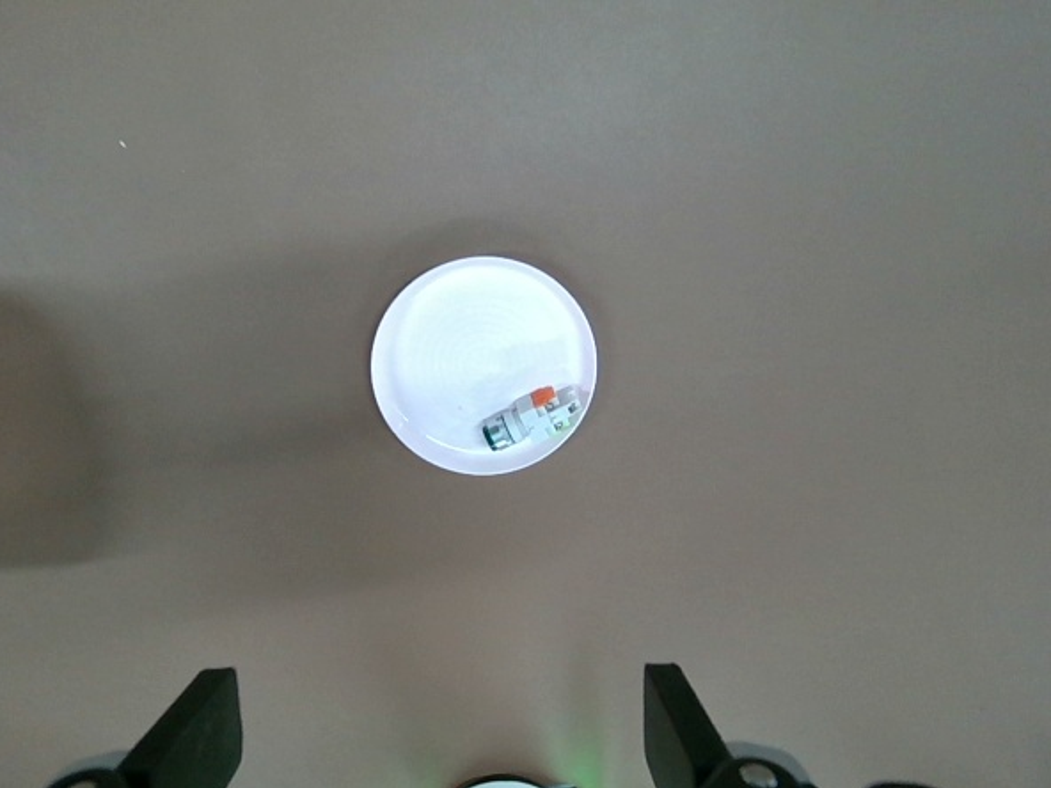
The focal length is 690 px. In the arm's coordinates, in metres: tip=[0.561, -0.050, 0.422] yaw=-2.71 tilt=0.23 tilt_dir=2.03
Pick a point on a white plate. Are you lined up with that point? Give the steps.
White plate: at (480, 332)
Spot straight below the gripper: (464, 326)
Gap right in the picture ≈ 0.013 m
Gap up in the picture ≈ -0.006 m
Picture right, in the arm's axes = (cos(yaw), sin(yaw)) = (cos(-2.71), sin(-2.71)) = (-0.908, -0.418)
Picture up, in the arm's axes = (-sin(yaw), cos(yaw)) = (0.418, -0.908)
Move = gap right * picture right + gap up * picture up = 0.013 * (-0.908, -0.418) + (-0.006) * (0.418, -0.908) = (-0.014, 0.000) m
Goal = tip + move = (0.561, -0.050) + (-0.014, 0.000) = (0.547, -0.050) m
Distance to move = sqrt((-0.014)^2 + 0.000^2) = 0.014 m
Lined up (within 0.02 m)? 0.014 < 0.02, so yes
